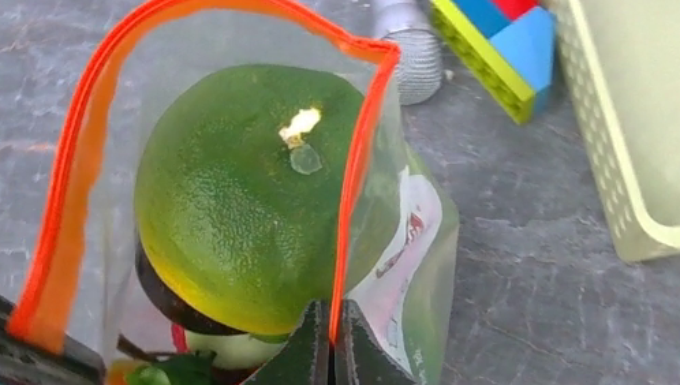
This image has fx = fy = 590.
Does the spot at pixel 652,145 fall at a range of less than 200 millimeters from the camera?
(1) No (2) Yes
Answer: (1) No
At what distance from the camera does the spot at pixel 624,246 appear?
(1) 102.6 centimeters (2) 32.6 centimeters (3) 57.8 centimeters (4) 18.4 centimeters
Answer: (2) 32.6 centimeters
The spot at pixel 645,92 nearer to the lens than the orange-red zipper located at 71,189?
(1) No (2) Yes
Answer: (1) No
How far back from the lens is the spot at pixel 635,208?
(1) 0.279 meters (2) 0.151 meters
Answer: (1) 0.279 meters
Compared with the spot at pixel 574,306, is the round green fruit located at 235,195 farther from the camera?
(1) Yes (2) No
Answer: (2) No
